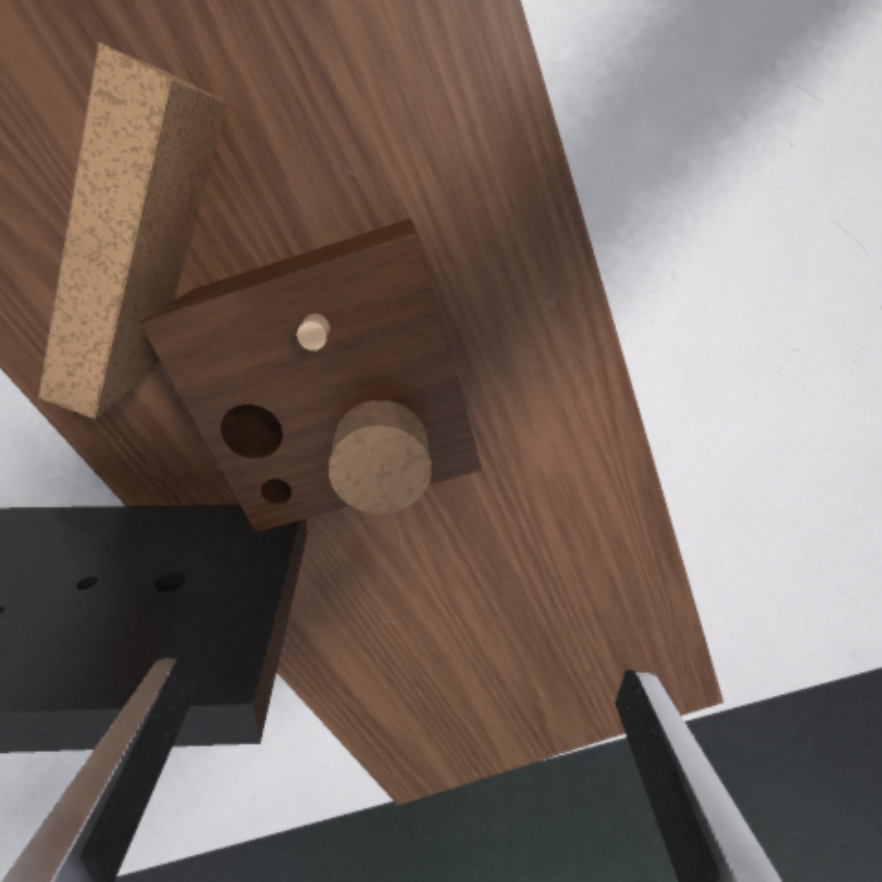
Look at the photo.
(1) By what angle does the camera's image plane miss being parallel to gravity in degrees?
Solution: 62
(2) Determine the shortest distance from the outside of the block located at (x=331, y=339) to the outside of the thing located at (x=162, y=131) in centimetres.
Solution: 0.6
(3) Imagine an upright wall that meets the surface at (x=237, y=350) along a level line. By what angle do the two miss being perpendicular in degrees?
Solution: 0
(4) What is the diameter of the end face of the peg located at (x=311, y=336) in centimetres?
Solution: 0.9
